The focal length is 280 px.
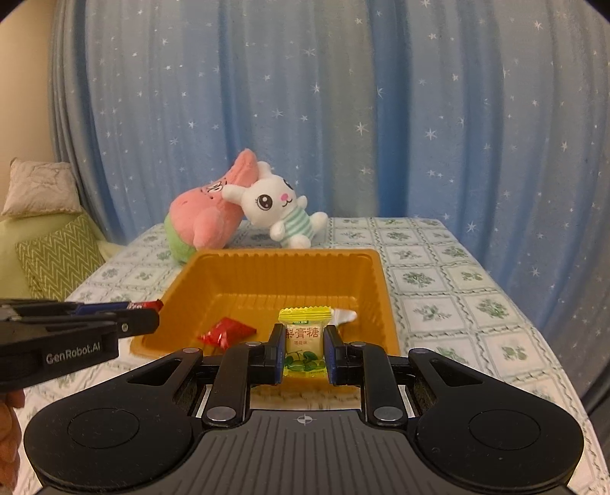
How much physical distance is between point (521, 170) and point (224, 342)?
784 millimetres

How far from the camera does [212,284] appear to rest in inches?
16.63

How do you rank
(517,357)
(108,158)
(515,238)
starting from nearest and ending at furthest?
1. (517,357)
2. (515,238)
3. (108,158)

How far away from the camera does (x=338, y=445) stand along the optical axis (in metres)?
0.048

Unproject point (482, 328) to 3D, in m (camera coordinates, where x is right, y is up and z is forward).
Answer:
(0.243, -0.089, 0.328)

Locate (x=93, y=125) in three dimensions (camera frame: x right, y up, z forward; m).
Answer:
(-0.998, 0.657, 0.958)

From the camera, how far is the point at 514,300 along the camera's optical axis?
2.359 ft

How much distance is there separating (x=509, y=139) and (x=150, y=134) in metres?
1.154

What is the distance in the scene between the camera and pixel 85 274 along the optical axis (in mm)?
968

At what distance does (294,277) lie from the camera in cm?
40.8

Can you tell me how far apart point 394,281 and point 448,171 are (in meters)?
0.400

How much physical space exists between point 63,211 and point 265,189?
3.787 feet

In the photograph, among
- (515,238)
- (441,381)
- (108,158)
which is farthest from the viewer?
(108,158)

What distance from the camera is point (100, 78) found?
816 millimetres

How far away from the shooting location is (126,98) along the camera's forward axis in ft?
2.742

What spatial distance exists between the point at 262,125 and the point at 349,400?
0.726 m

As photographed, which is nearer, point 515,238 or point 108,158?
point 515,238

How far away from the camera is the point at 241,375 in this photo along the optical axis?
2.94 inches

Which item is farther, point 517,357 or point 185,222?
point 185,222

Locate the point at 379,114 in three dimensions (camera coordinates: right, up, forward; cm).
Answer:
(19.2, 38.3, 64.4)

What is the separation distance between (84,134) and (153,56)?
582 mm

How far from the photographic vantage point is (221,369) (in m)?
0.077

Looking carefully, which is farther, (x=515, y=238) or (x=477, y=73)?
(x=515, y=238)
